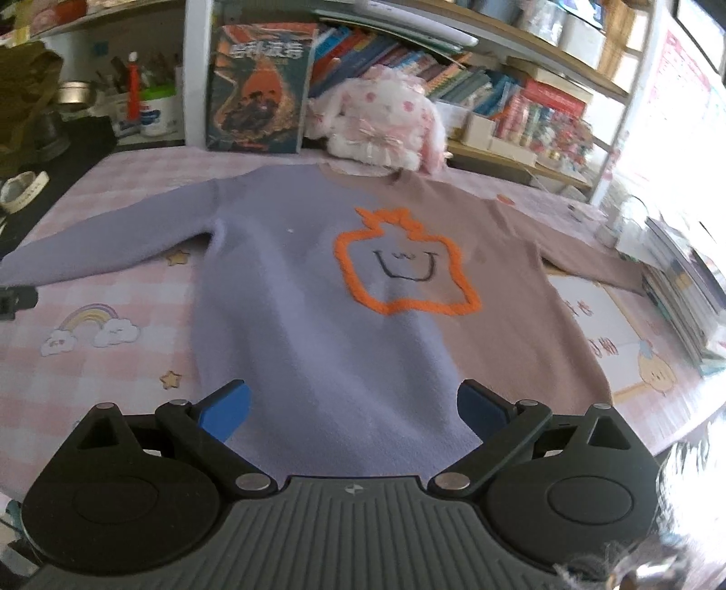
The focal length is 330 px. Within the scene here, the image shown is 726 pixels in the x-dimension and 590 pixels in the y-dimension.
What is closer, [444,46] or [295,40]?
[295,40]

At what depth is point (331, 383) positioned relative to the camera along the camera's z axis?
22.3 cm

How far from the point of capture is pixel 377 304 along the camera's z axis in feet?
0.949

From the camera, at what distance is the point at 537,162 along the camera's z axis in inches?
26.77

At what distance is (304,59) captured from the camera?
0.430 m

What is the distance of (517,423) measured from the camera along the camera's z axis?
0.241 feet

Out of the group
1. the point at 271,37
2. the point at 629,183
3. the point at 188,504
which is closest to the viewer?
the point at 188,504

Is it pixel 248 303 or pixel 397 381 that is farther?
pixel 248 303

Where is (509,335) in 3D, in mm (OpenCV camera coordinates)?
(149, 30, 293)

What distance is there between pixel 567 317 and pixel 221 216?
15.43 inches

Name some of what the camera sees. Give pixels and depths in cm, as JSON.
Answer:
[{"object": "worktop", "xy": [114, 291], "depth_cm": 26.2}, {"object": "sweater", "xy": [345, 291], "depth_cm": 29.5}, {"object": "pink-and-white plush toy", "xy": [386, 123], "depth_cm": 48.5}, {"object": "brown sleeve", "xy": [586, 259], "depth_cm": 44.5}, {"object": "dark illustrated cover", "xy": [259, 91], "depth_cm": 45.7}]

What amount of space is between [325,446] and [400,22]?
1.996 feet

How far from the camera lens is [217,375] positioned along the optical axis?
0.707ft

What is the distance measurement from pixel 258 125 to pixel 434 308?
415 millimetres

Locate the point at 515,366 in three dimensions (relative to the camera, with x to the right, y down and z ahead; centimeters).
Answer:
(14.2, 5.5, 26.6)

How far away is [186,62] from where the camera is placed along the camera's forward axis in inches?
16.28

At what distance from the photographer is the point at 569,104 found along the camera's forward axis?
59.9 centimetres

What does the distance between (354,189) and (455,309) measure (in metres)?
0.231
